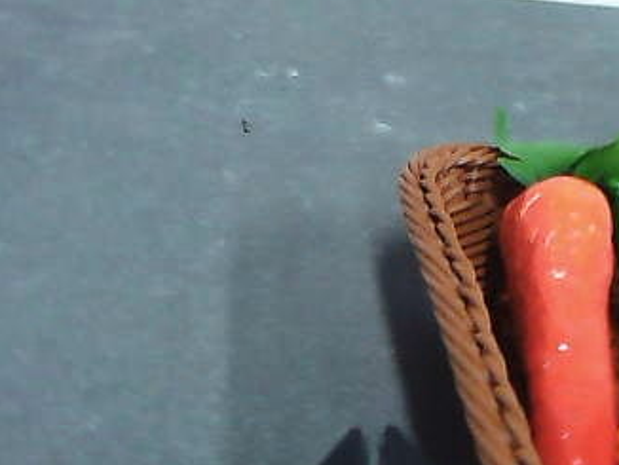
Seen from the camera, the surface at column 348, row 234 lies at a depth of 39.8 centimeters.
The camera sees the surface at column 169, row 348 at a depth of 32.1 centimeters.
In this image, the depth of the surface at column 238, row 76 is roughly 53.8 centimeters.
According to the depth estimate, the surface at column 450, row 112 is 52.6 centimeters from the camera.
